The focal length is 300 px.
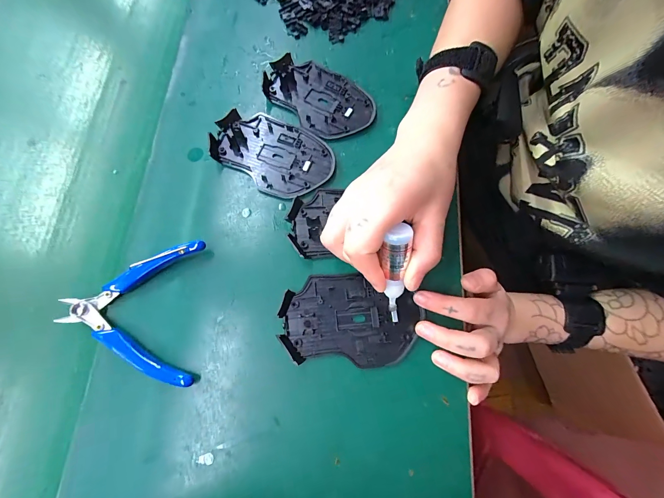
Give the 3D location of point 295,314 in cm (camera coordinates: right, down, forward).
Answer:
(-3.0, 5.4, 25.1)

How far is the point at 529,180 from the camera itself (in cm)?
31.5

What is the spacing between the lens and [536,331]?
12.46 inches

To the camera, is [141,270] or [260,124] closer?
[141,270]

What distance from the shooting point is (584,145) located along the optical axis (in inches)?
9.11

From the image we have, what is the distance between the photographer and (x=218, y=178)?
0.29m

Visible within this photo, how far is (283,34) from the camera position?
0.34 metres

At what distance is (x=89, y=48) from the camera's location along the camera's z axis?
33.7 cm

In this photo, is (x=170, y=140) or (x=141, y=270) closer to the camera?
(x=141, y=270)

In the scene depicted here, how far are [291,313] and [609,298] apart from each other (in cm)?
33.0

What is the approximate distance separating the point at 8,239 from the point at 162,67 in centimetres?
22.9

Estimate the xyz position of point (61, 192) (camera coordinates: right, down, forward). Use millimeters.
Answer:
(-259, -54, 289)

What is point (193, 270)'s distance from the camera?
0.857ft

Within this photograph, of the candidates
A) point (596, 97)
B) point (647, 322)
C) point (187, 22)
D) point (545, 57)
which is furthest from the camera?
point (187, 22)

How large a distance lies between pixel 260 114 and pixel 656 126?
0.989 ft

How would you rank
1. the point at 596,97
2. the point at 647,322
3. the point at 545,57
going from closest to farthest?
the point at 596,97
the point at 545,57
the point at 647,322

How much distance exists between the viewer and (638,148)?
0.651 feet

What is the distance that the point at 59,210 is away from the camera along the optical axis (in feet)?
0.94

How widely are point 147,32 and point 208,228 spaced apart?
262 mm

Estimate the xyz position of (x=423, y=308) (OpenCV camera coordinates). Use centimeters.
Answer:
(7.5, 4.9, 24.9)

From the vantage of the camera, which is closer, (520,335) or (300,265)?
(300,265)

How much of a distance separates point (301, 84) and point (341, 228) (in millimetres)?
186

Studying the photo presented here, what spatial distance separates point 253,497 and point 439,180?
0.26 metres
